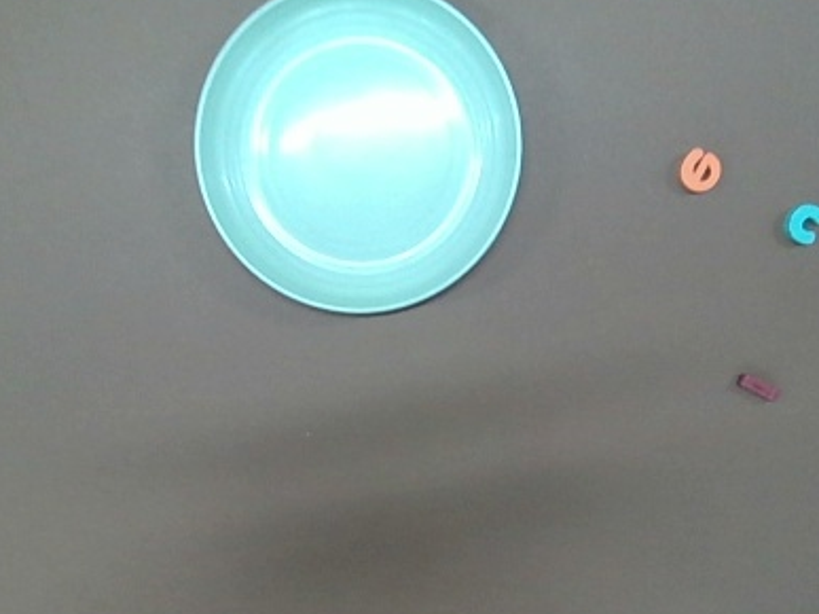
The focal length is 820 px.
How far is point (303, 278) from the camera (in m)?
0.518
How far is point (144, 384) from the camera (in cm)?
54.6
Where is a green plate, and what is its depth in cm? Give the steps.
Location: (358, 145)
Edge pixels: (193, 145), (521, 145)
Size in pixels = 521 − 193 = 328 px
True size ≈ 19.8 cm
Depth = focal length × true size ÷ size in pixels = 820 × 19.8 ÷ 328 = 49.5 cm
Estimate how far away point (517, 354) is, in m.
0.545
